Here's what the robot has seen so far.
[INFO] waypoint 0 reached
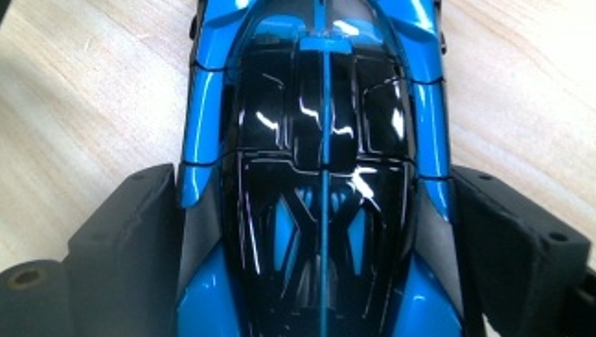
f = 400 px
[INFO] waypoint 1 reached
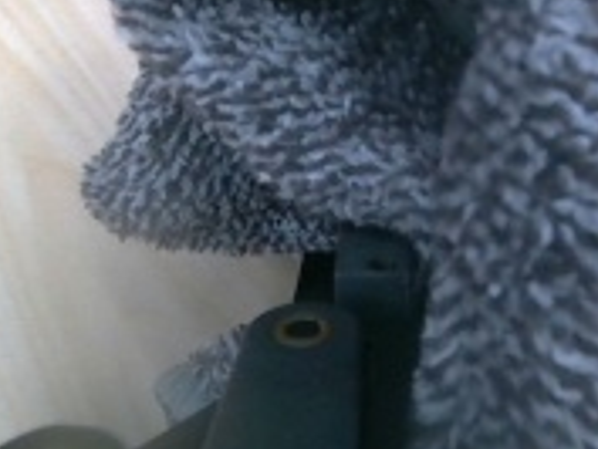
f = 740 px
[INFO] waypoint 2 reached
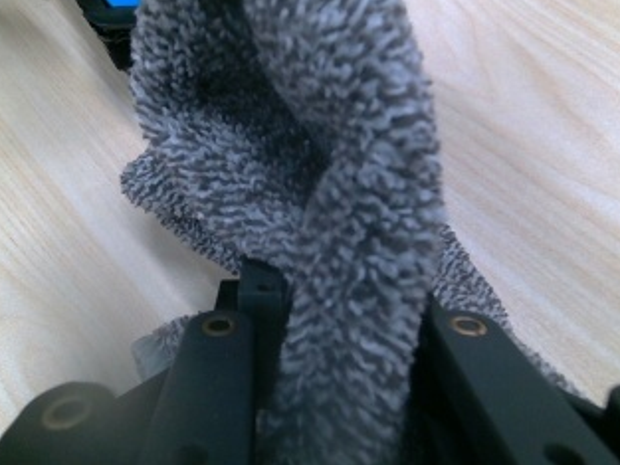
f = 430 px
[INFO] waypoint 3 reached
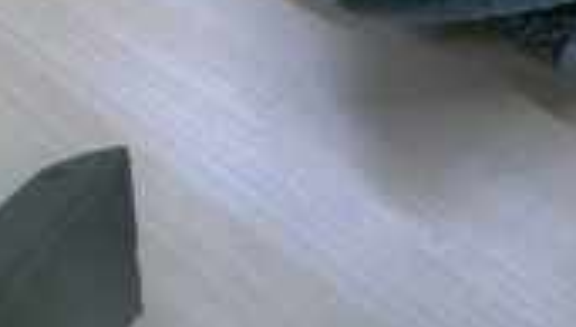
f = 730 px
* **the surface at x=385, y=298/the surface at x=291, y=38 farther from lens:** surface at x=291, y=38
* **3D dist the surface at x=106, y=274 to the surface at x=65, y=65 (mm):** 88
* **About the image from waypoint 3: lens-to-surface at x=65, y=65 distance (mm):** 166
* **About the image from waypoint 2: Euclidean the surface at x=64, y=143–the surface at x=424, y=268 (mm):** 129
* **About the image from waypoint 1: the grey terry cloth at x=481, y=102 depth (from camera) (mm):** 70
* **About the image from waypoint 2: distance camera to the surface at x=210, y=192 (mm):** 91
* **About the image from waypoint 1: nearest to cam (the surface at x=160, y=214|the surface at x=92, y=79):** surface at x=160, y=214
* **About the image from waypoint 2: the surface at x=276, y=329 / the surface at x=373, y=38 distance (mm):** 53
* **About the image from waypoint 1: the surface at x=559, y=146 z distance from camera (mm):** 65
